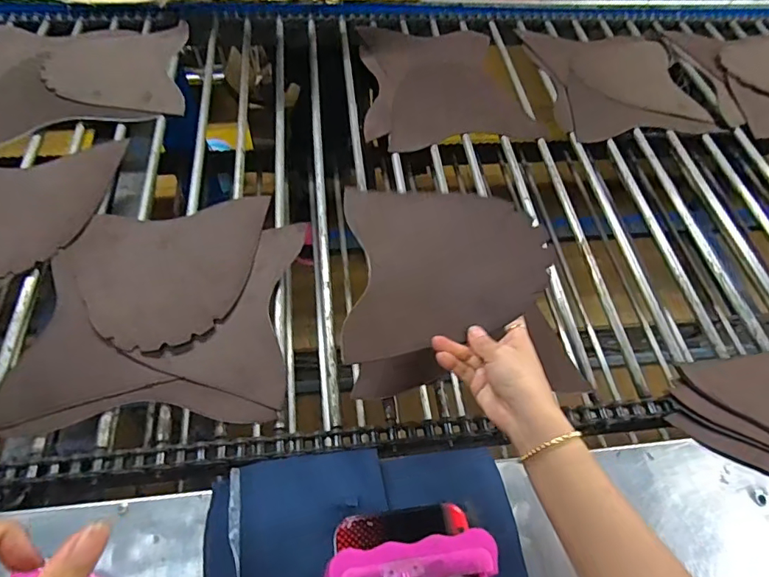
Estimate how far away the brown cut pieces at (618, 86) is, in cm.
87.7
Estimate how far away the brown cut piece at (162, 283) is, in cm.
59.5
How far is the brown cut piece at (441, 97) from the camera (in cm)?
84.1
